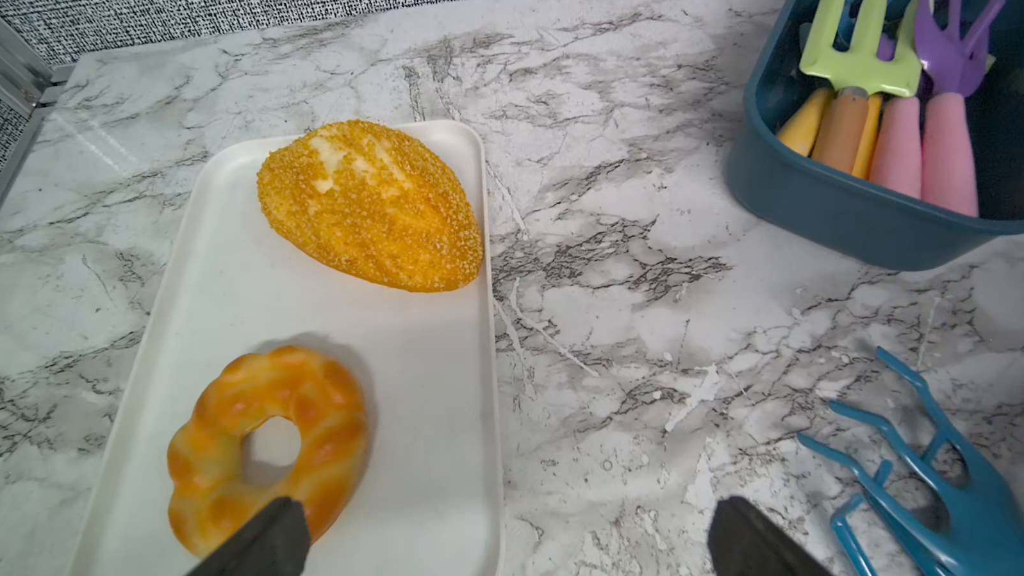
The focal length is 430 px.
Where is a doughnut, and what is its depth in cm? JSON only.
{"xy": [295, 384], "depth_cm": 23.2}
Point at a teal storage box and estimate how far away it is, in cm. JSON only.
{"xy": [867, 222], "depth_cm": 23.7}
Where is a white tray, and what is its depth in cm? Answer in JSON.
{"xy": [402, 568], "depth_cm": 21.2}
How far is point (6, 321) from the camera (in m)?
0.294
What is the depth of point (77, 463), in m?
0.248
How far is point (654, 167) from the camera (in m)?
0.316
